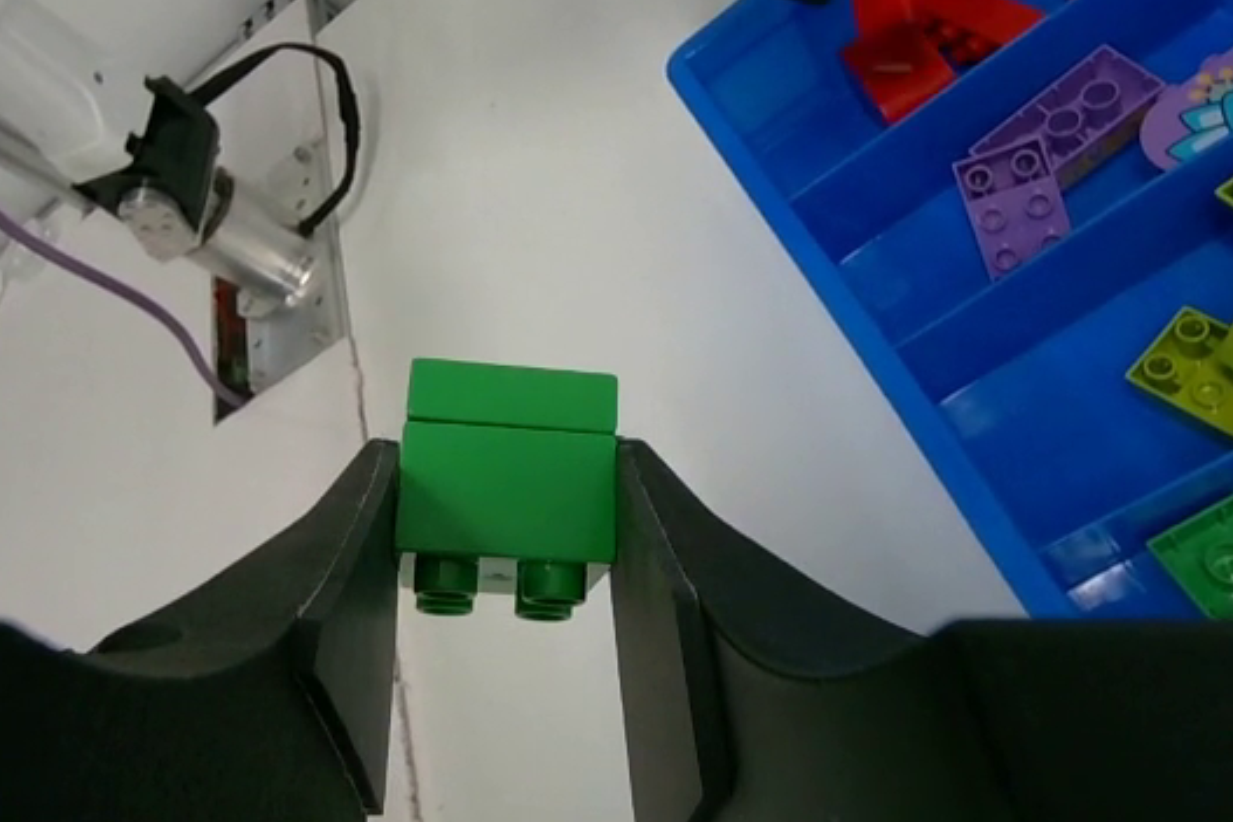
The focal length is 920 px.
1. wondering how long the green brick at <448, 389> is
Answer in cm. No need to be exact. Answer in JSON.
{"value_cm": 3}
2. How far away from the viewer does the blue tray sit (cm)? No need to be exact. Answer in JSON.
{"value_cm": 33}
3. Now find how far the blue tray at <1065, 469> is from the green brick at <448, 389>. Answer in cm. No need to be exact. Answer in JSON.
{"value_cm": 28}
